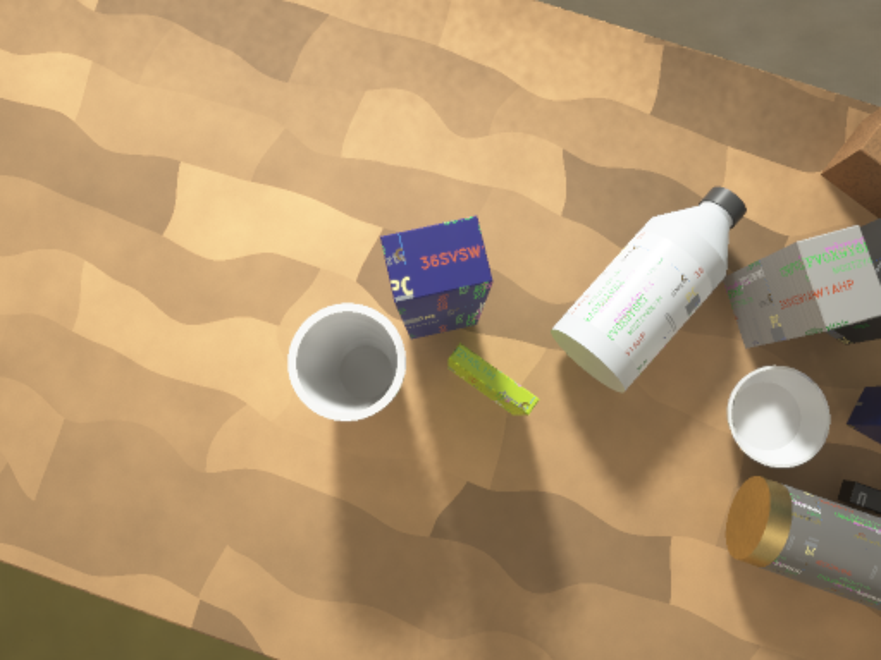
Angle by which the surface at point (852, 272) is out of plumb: 90 deg
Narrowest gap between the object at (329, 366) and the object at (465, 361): 3 centimetres
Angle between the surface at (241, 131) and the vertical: 90 deg
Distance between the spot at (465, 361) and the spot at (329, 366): 12 centimetres
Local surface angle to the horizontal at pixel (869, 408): 90 deg
